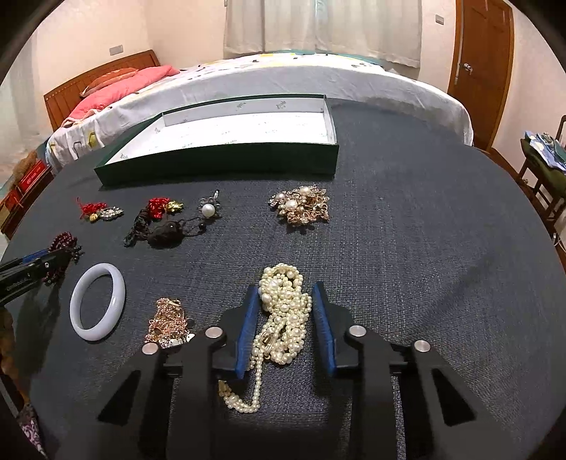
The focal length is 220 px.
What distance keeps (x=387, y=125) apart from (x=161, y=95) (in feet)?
2.130

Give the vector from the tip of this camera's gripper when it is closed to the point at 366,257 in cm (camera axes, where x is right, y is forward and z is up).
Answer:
(5.4, 1.3, 2.3)

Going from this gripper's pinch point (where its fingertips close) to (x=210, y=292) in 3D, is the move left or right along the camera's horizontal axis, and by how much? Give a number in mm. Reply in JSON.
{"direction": "left", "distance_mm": 50}

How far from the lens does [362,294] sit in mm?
125

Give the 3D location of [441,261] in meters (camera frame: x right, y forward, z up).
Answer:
(0.119, 0.135, -0.019)

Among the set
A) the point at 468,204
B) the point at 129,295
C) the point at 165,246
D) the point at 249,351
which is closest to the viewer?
the point at 249,351

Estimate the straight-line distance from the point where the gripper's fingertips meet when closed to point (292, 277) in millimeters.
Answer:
12

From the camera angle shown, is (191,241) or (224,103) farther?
(224,103)

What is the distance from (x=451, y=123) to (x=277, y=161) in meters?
0.560

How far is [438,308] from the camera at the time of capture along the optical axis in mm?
111

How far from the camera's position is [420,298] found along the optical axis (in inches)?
4.65

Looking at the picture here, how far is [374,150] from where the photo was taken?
9.67 inches

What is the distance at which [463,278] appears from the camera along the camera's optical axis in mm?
122

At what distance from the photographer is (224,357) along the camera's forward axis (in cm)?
6.4

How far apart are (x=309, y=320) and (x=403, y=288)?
65 mm

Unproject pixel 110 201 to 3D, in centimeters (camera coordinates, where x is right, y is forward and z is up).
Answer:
(-22.5, 20.7, 4.5)

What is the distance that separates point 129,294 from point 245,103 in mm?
348

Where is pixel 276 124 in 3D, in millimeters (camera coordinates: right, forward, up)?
(-14, 298, 171)

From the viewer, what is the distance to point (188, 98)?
49.2 cm

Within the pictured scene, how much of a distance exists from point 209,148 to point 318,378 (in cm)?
20.4

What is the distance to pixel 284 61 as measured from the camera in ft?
2.067

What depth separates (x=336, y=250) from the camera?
0.484 ft

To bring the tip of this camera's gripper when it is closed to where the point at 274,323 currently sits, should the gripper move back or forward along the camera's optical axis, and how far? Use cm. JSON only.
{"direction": "back", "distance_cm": 1.9}

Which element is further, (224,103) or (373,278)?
(224,103)

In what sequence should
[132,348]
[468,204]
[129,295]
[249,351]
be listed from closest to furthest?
[249,351]
[132,348]
[129,295]
[468,204]

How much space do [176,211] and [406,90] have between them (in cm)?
57.0

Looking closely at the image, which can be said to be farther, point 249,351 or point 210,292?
point 210,292
